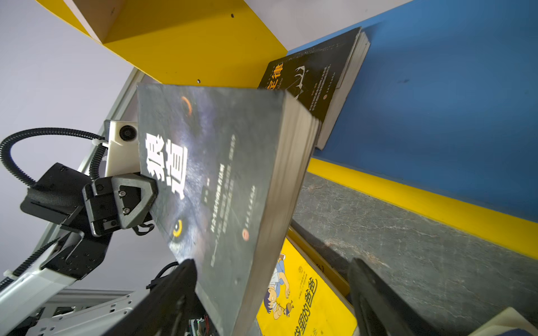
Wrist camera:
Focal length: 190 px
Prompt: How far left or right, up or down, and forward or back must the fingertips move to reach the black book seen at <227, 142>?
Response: 1.1in to the left, 1.7in up and 2.1in forward, relative to the hand.

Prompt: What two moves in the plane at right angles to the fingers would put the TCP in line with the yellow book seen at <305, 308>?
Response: Translate 2.0in to the right and 8.3in down.

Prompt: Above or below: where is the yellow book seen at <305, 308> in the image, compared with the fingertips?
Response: In the image, the yellow book seen at <305, 308> is below the fingertips.

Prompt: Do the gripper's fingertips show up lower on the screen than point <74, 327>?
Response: No.

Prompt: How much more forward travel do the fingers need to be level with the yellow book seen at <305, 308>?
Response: 3.6in in the pointing direction.

